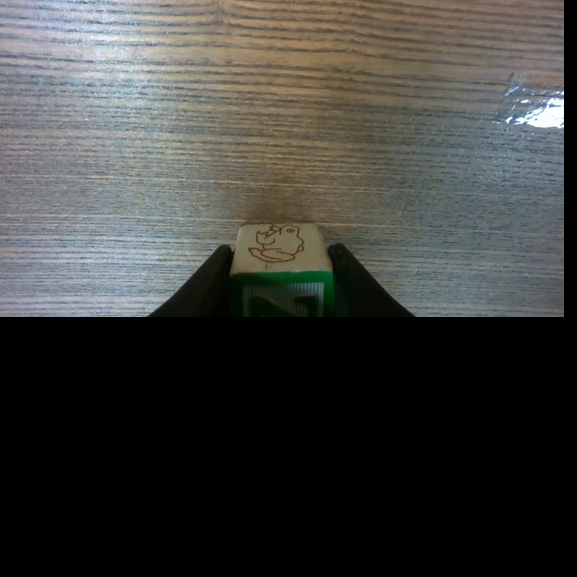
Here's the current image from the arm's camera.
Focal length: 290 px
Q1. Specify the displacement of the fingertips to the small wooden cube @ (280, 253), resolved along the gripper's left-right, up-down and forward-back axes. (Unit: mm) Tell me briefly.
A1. The fingertips need to go 0 mm right, 9 mm up and 6 mm back.

